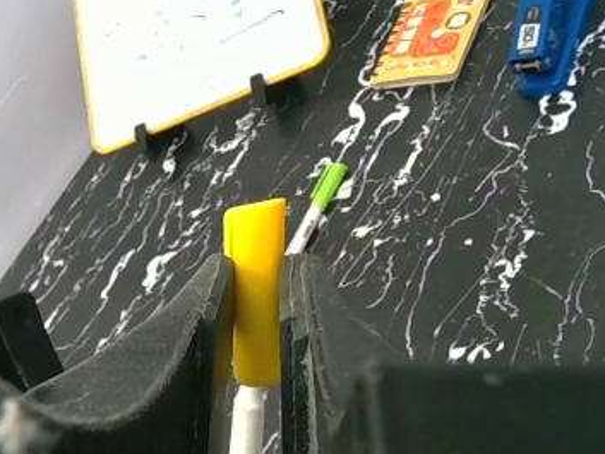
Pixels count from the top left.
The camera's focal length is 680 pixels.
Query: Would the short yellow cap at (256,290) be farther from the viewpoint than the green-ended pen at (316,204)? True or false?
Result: False
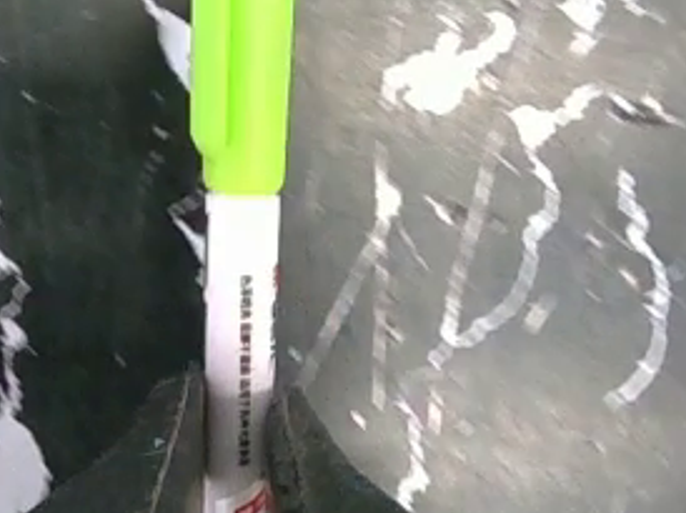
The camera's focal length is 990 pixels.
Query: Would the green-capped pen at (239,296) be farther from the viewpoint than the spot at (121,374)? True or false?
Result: False
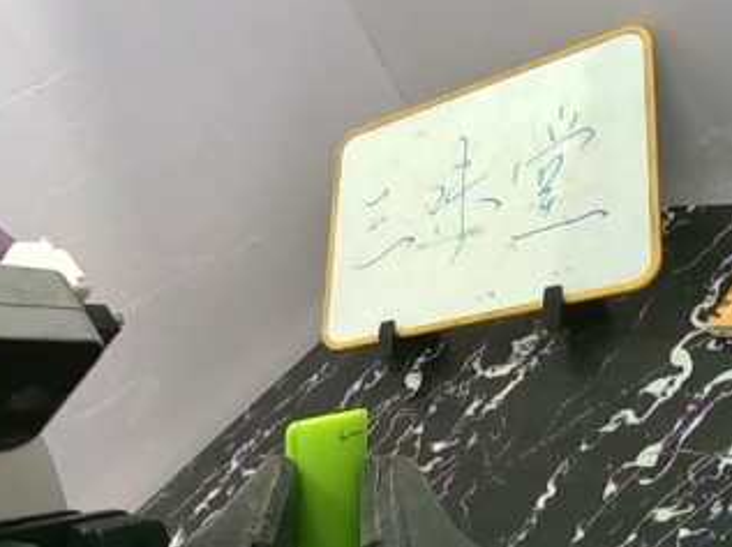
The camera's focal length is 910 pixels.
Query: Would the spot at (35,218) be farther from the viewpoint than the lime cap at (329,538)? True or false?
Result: True
